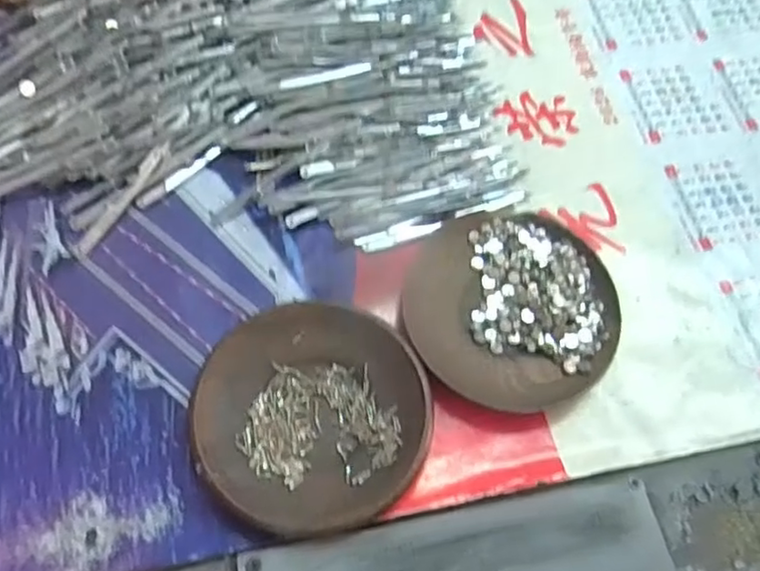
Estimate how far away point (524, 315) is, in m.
0.34
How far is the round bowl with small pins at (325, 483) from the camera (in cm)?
31.7
